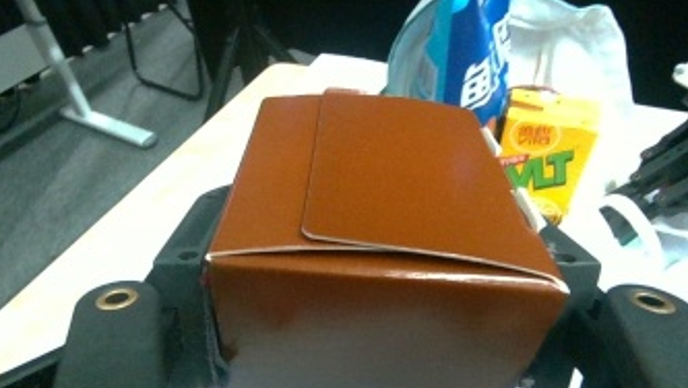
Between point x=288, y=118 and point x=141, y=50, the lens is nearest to point x=288, y=118.
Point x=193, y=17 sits 141.3 centimeters from the camera.
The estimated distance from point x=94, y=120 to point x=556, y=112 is 168.5 centimeters.
